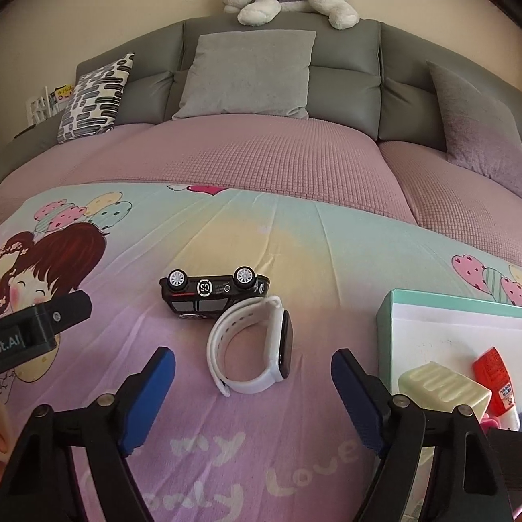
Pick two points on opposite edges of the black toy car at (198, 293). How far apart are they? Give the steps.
Actual span: about 6.9 cm
Edge pixels: (162, 295), (267, 290)
Span in the image = sqrt((267 - 162)^2 + (295 - 290)^2) = 105 px
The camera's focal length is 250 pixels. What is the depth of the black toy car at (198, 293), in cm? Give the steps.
Distance from the camera = focal length * actual span / span in the image = 250 * 6.9 / 105 = 16.4 cm
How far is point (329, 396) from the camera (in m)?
0.133
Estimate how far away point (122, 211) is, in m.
0.265
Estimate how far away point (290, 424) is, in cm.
12.4
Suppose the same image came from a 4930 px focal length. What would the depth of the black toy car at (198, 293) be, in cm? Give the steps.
Distance from the camera = focal length * actual span / span in the image = 4930 * 6.9 / 105 = 324.0 cm
